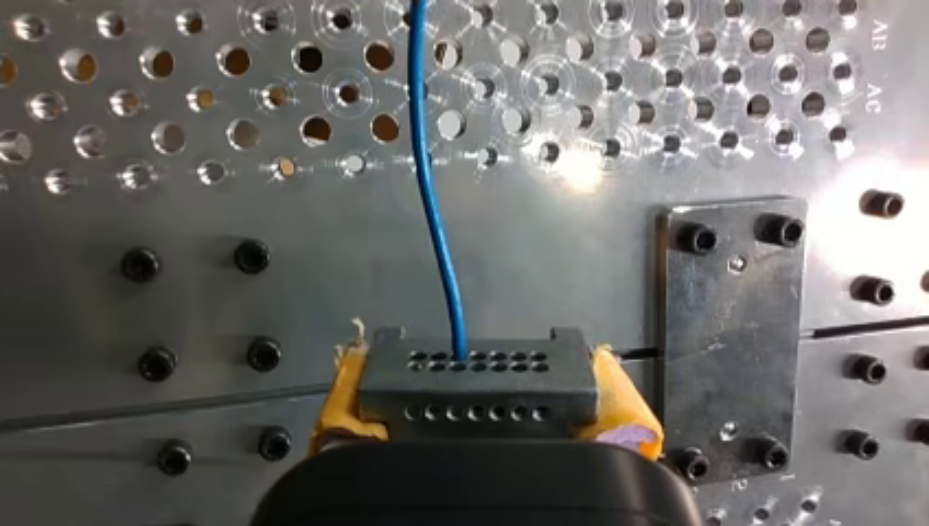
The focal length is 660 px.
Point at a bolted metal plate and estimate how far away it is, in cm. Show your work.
Pixel: (730, 279)
Edges: (731, 204), (731, 476)
Size in pixels = 476 - 204 = 272 px
Real size ≈ 9.8 cm
Depth = focal length · real size / size in pixels = 660 · 9.8 / 272 = 23.8 cm
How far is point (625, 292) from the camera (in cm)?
22.0
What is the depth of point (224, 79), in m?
0.184
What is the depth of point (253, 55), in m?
0.184
